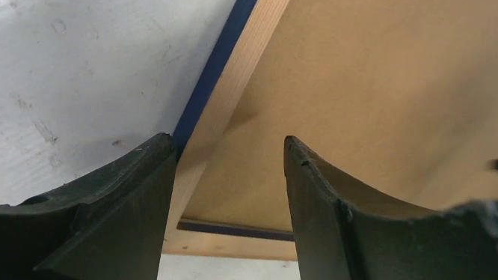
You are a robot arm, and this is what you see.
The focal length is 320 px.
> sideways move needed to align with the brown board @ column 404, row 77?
Right by 119 millimeters
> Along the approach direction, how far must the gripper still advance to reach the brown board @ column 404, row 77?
About 75 millimeters
